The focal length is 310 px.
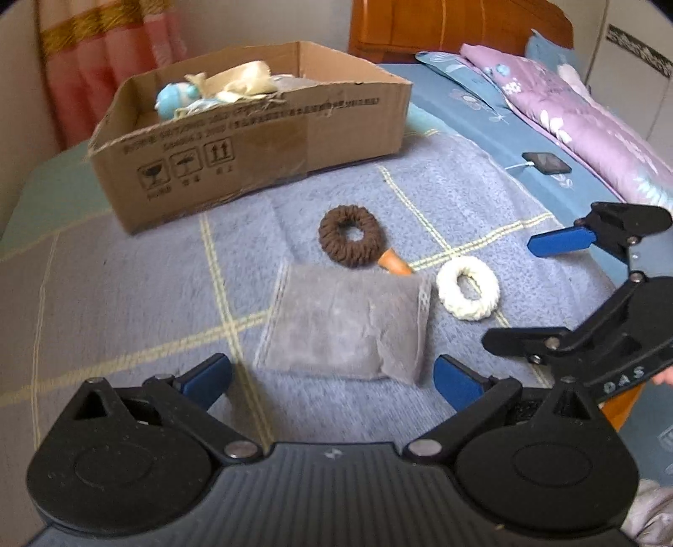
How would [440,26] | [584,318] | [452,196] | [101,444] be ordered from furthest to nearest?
[440,26]
[452,196]
[584,318]
[101,444]

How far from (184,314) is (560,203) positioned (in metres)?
0.660

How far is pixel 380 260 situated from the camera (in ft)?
0.621

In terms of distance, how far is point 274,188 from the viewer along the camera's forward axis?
237 millimetres

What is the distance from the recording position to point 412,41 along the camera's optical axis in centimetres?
87.1

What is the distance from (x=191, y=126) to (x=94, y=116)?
0.554 metres

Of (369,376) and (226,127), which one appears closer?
(369,376)

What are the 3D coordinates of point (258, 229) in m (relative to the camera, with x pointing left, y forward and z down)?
(0.052, 0.210, -0.037)

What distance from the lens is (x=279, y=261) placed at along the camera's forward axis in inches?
7.61

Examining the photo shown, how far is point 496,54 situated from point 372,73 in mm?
893

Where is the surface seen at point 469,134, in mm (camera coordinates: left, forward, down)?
(-330, 649, -360)

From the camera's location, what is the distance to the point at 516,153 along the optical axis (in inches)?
22.79

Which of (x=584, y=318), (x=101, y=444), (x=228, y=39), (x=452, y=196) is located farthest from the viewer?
(x=228, y=39)

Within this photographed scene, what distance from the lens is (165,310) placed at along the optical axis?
0.167m

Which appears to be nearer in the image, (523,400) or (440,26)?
(523,400)

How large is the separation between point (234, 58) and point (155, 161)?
269mm

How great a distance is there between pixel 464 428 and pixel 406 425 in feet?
0.262

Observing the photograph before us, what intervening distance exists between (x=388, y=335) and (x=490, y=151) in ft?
2.174

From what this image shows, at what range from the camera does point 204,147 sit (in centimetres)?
18.3

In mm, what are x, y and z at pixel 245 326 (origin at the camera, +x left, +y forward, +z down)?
(48, 166, 24)

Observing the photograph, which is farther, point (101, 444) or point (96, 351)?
point (96, 351)

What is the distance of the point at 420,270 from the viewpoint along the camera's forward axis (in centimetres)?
19.7

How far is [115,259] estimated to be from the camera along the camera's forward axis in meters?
0.187
